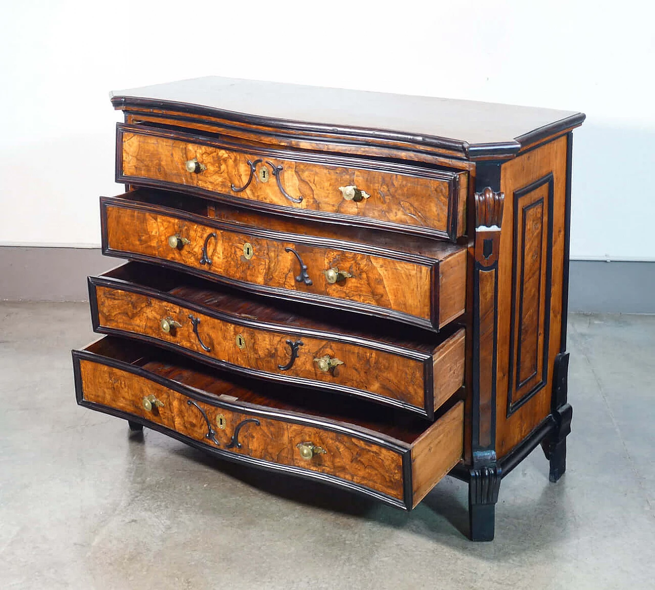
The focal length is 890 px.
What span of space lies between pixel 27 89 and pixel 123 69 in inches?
16.0

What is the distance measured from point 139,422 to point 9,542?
428mm

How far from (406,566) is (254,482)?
522mm

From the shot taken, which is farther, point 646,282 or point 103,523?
point 646,282

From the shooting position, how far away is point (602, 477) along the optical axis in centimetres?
238

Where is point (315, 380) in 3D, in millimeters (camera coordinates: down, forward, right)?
(196, 2029, -27)

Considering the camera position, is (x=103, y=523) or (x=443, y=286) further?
(x=103, y=523)

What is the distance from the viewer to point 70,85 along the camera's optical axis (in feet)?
11.5

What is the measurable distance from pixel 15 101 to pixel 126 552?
2137mm

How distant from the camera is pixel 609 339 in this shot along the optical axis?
3203 mm

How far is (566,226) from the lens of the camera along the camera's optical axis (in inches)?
86.7

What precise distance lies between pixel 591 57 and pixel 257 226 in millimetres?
1736

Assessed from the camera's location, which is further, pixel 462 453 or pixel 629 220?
pixel 629 220

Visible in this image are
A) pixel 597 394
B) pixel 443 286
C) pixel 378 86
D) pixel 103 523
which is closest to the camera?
pixel 443 286

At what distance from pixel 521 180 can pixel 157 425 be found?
1.11m

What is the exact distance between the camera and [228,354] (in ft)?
7.00

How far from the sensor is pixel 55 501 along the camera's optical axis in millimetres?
2326

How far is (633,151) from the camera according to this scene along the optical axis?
327 cm

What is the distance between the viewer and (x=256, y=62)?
3385 mm

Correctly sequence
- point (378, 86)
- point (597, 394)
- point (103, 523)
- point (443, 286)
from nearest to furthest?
point (443, 286) < point (103, 523) < point (597, 394) < point (378, 86)

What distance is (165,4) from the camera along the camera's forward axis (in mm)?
3373

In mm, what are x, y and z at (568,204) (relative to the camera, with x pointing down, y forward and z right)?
(-221, 2184, 591)

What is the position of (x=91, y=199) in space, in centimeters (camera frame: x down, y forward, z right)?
(-39, 363, -96)
